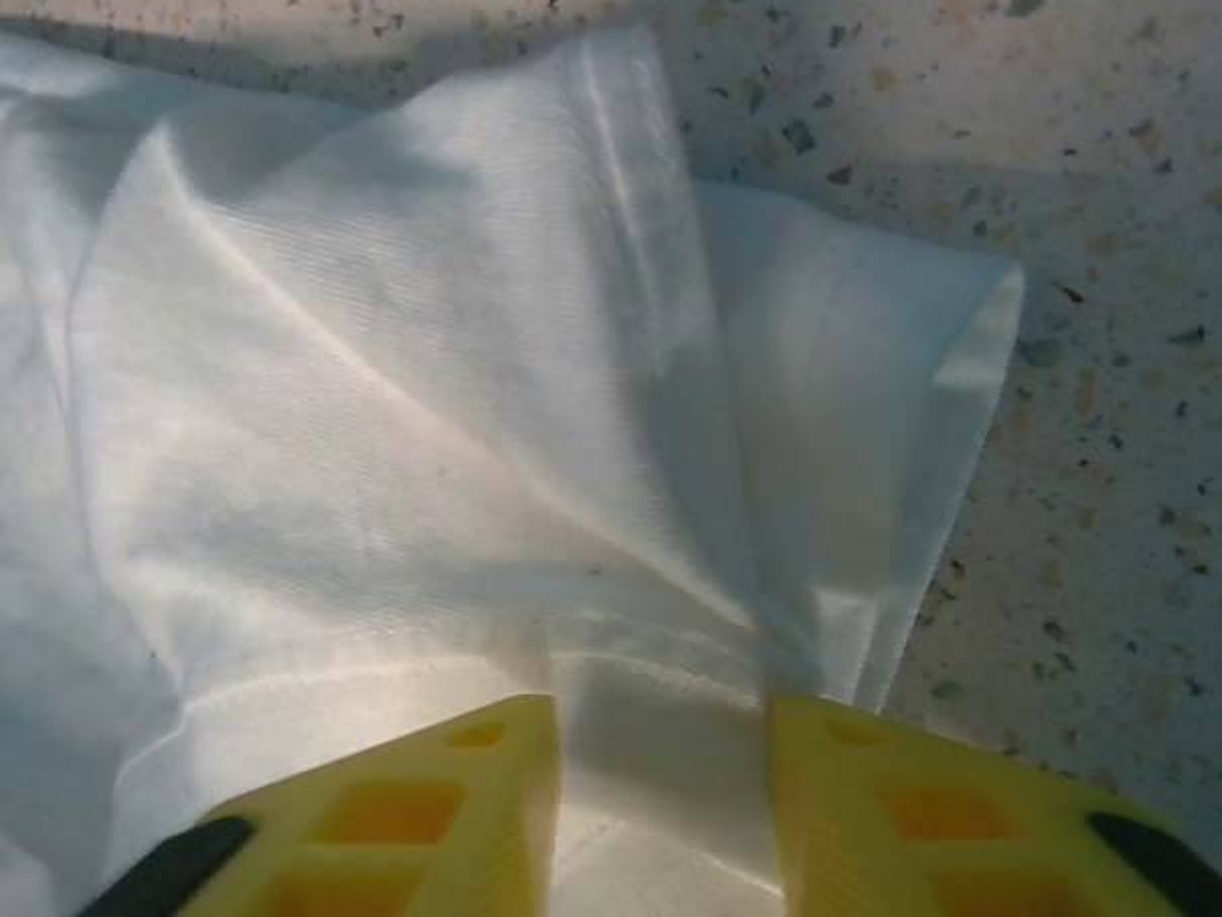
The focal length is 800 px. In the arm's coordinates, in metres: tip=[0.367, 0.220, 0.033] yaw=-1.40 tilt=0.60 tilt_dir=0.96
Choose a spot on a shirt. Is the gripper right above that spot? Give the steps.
Shirt: pixel (407, 351)
Going straight down, the gripper lands at: (664, 731)
Error right in the picture ≈ -0.027 m
Error up in the picture ≈ 0.045 m
Picture right, in the arm's axes = (cos(yaw), sin(yaw)) = (cos(-1.40), sin(-1.40)) = (0.170, -0.985)
Picture up, in the arm's axes = (-sin(yaw), cos(yaw)) = (0.985, 0.170)
Move = error right × picture right + error up × picture up = -0.027 × (0.170, -0.985) + 0.045 × (0.985, 0.170) = (0.040, 0.034) m
New position = tip + move = (0.367, 0.220) + (0.040, 0.034) = (0.407, 0.254) m
Distance to move = √(0.040² + 0.034²) = 0.052 m
Lined up (within 0.02 m)? 0.052 ≥ 0.02, so no
